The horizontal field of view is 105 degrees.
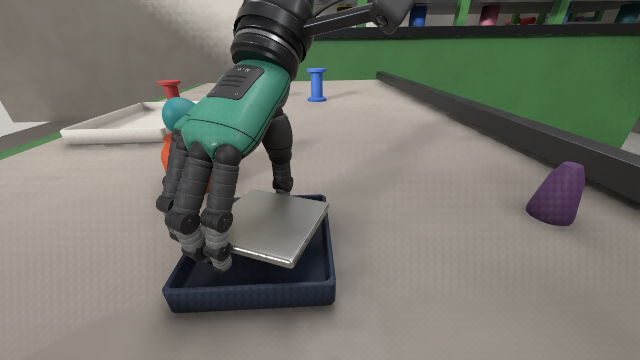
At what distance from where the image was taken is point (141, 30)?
11.740ft

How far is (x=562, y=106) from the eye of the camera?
2.03 metres

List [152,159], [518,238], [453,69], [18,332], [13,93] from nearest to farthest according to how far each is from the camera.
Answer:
[18,332], [518,238], [152,159], [453,69], [13,93]

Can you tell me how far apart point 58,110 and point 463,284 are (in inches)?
233.39

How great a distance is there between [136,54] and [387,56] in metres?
3.88

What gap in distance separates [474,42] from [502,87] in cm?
44.0

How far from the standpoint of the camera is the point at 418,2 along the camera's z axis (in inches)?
67.34

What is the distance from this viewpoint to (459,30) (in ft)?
5.62

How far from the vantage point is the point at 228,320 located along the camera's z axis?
0.619ft

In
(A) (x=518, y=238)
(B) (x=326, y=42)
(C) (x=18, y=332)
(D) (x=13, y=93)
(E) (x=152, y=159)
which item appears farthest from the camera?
(D) (x=13, y=93)

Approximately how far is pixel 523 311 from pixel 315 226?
17.3 centimetres

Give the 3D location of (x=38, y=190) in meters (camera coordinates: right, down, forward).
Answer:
(-0.417, 0.016, 0.369)

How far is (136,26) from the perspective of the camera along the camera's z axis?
3553 mm

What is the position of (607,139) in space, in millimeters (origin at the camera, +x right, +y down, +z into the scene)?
(2526, -356, 2190)

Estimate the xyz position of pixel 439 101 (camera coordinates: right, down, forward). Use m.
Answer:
(0.358, -0.235, 0.747)

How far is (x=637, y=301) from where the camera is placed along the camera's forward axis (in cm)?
19.7

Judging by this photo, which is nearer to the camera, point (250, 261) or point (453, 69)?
point (250, 261)

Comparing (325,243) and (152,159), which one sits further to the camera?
(152,159)

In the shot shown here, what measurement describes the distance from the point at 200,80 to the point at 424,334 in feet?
14.92

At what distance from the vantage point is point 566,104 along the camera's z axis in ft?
6.64

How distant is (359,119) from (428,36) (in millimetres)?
1496

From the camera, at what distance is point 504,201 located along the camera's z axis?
1.065 feet

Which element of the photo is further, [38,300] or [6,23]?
[6,23]
